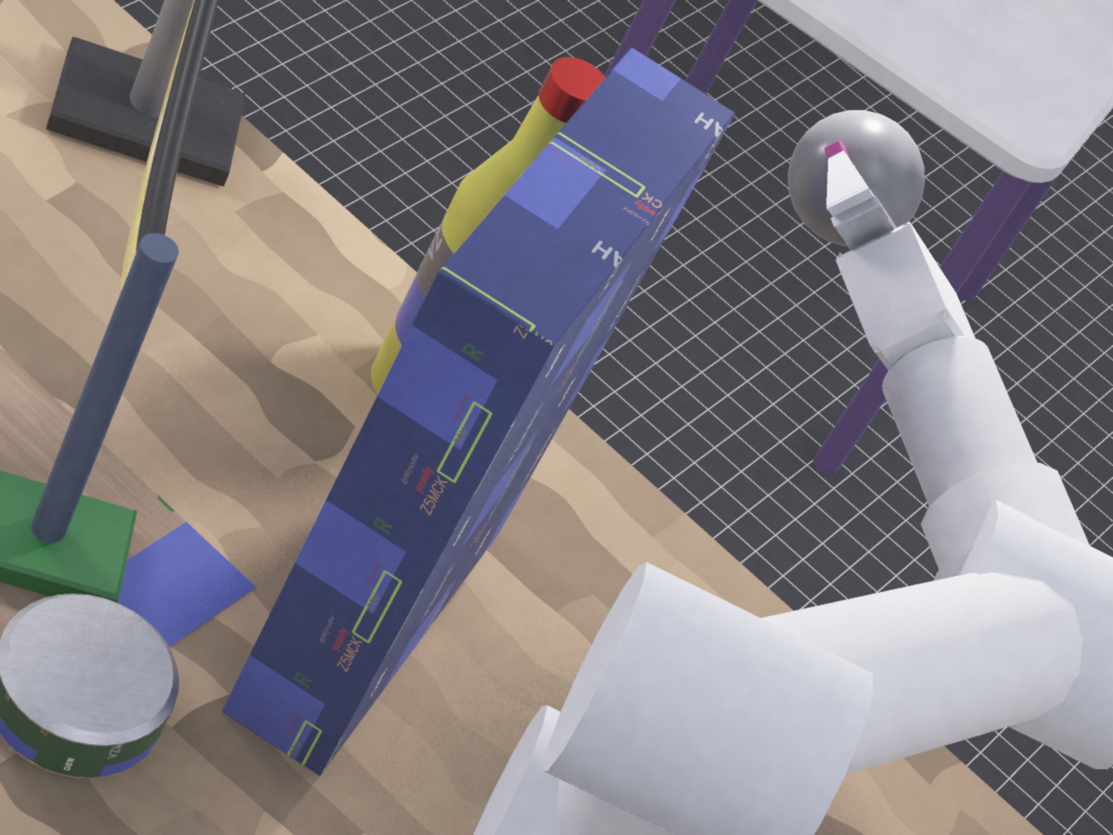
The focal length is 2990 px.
Q: How far off is the box at (474, 404) from whoever took this picture? (in m)
A: The box at (474, 404) is at a depth of 1.24 meters.
Q: How far off is the spot at pixel (151, 203) from whoever took this picture? (in m)
A: The spot at pixel (151, 203) is at a depth of 1.37 meters.
Q: How far off is the ball at (871, 159) from whoever took this picture? (in m)
A: The ball at (871, 159) is at a depth of 1.43 meters.
Q: How far off is the spot at pixel (711, 87) from whoever took this picture? (in m)
A: The spot at pixel (711, 87) is at a depth of 3.42 meters.
Q: How far off is the can at (83, 686) from whoever took this picture? (in m)
A: The can at (83, 686) is at a depth of 1.36 meters.
Q: How far off is the spot at pixel (652, 821) from whoever took this picture? (in m)
A: The spot at pixel (652, 821) is at a depth of 1.10 meters.
Q: farther from camera: the spot at pixel (676, 238) than the spot at pixel (709, 105)? True or false?
A: true
Q: Is it more than 3 meters from the camera to the spot at pixel (116, 722)? True or false?
A: false
